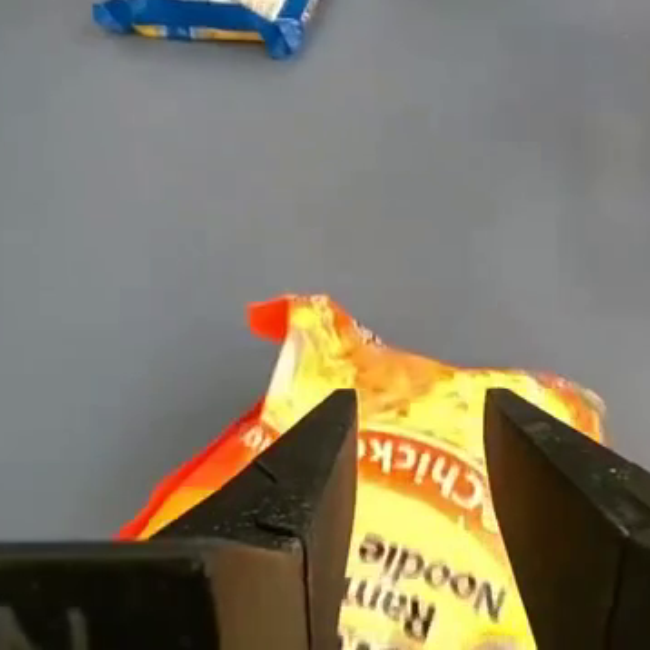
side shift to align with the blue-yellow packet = 9 cm left.
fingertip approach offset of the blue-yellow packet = 25 cm.
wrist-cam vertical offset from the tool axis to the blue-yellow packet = 9 cm up.
